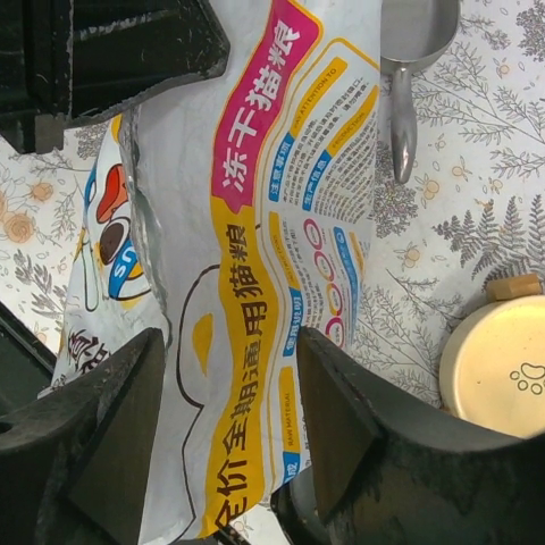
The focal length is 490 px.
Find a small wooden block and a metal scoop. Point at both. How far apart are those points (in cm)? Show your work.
Small wooden block: pixel (519, 286), depth ≈ 35.2 cm
Metal scoop: pixel (426, 36), depth ≈ 41.6 cm
Offset in the image plane ≈ 21.6 cm
Depth offset = 41.6 - 35.2 = 6.4 cm
Total distance = √(offset in the image plane² + depth offset²) = √(21.6² + 6.4²) = 22.5 cm
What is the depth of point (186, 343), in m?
0.180
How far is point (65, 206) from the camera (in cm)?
44.8
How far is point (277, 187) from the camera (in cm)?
23.4
